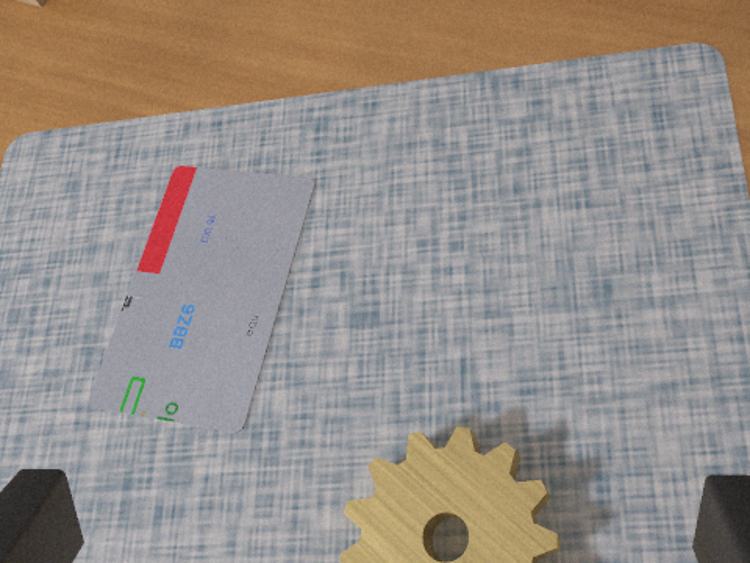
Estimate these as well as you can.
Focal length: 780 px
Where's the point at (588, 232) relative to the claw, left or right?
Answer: right
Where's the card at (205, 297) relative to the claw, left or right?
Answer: left
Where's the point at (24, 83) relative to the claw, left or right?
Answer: left
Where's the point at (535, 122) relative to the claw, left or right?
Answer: right
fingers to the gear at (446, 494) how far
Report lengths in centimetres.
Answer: 9.1
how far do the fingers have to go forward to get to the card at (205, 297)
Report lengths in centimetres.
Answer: 13.5
